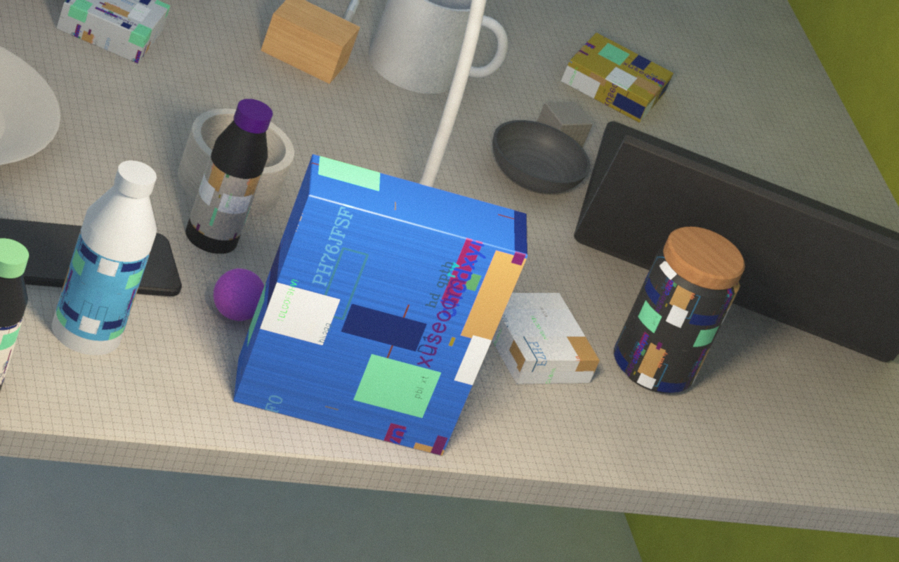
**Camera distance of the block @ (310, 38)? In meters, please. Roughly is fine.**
2.7 meters

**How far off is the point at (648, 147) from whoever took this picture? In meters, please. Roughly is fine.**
2.4 meters

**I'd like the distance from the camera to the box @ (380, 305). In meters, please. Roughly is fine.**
2.2 meters

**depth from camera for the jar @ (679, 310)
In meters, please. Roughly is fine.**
2.4 meters

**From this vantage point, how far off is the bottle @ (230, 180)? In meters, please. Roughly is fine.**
2.4 meters

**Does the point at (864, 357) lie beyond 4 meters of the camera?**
no

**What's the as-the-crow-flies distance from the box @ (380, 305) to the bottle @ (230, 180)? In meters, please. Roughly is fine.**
0.2 meters

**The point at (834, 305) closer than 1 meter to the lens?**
no

